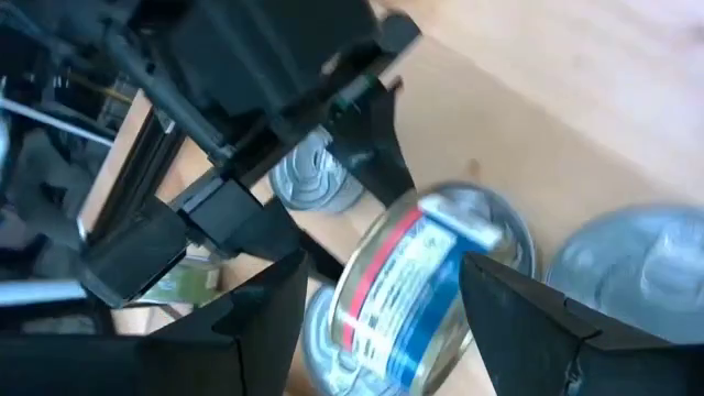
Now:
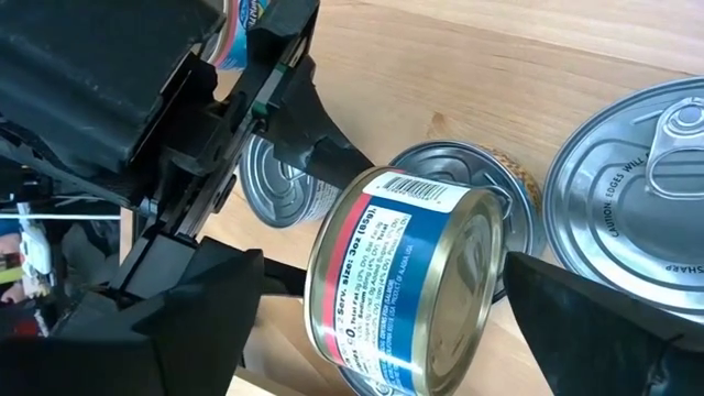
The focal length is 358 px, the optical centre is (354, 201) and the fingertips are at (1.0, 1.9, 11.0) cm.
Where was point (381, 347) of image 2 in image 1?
[396, 344]
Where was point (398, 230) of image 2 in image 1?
[443, 245]
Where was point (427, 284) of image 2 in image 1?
[451, 309]
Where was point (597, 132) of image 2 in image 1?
[610, 227]
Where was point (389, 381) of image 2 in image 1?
[391, 373]
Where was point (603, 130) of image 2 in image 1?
[615, 227]
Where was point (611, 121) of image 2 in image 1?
[623, 223]
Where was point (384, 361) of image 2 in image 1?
[394, 356]
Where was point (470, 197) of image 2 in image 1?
[504, 239]
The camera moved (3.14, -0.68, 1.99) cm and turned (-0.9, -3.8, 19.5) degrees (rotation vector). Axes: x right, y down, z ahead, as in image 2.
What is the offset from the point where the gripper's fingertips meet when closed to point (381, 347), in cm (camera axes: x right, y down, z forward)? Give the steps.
In image 1: (396, 344)
Lens distortion: small
Corrected for the turn = (396, 344) rotated by (0.9, 3.8, -19.5) degrees = (465, 313)
Disparity in x = 465 − 381 = 84 px
Pixels from centre = 465 − 354 = 111 px
Depth = (focal length × move right − pixels from centre × move ahead) ÷ disparity = (358 × 3.14 − 111 × 1.99) ÷ 84 = (1124.12 − 220.89) ÷ 84 = 903.23 ÷ 84 = 10.8 cm
Right of the camera = (x − centre x) × depth ÷ focal length = (381 − 354) × 10.8 ÷ 358 = 0.8 cm
Down from the camera = (y − centre y) × depth ÷ focal length = (347 − 201) × 10.8 ÷ 358 = 4.4 cm
Offset = (right, down, depth) − fingertips = (0.8, 4.4, 10.8) − (1.0, 1.9, 11.0) = (-0.2, 2.5, -0.2) cm
If I closed now, would that point be between the fingertips? no
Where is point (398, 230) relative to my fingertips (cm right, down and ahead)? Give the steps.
In image 1: (443, 245)
Lens distortion: small
Corrected for the turn = (443, 245) rotated by (0.9, 3.8, -19.5) degrees = (477, 203)
Disparity in x = 477 − 398 = 79 px
Pixels from centre = 477 − 354 = 123 px
Depth = (focal length × move right − pixels from centre × move ahead) ÷ disparity = (358 × 3.14 − 123 × 1.99) ÷ 79 = (1124.12 − 244.77) ÷ 79 = 879.35 ÷ 79 = 11.1 cm
Right of the camera = (x − centre x) × depth ÷ focal length = (398 − 354) × 11.1 ÷ 358 = 1.4 cm
Down from the camera = (y − centre y) × depth ÷ focal length = (230 − 201) × 11.1 ÷ 358 = 0.9 cm
Offset = (right, down, depth) − fingertips = (1.4, 0.9, 11.1) − (1.0, 1.9, 11.0) = (0.4, -1.0, 0.1) cm
If I closed now, would that point be between the fingertips? yes
